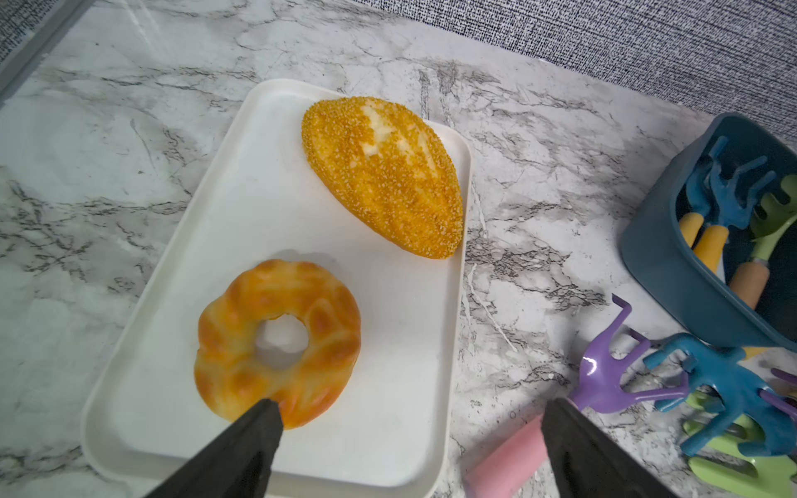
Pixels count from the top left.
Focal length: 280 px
What's the along-axis gap between the gripper tips and the white tray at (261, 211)? A rough figure will do.
Answer:
6 in.
What lateral offset separates the white tray from the gripper's fingertips? A rough figure will do.
Answer:
Left 5 in.
What's the remaining forward stroke to the wooden handle at (710, 247)? A rough figure will do.
Answer:
7 in.
